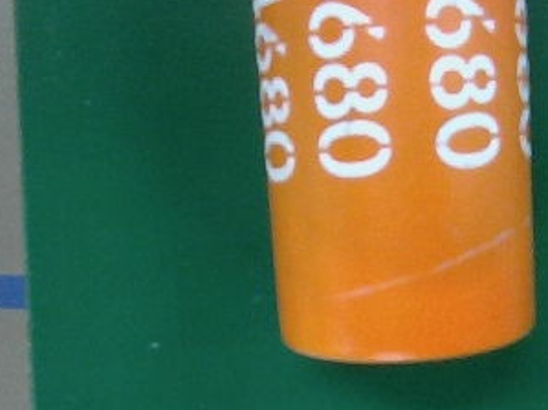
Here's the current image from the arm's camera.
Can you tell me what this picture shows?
It shows the lower part of an orange cylinder with white stencilled digits, against a dark green surface with a greyish strip and a bit of blue at the left edge.
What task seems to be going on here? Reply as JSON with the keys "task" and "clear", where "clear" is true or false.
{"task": "unclear, no action is visible", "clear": false}
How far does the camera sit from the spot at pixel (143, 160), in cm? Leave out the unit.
17.2
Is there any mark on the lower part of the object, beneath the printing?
a thin, pale diagonal streak
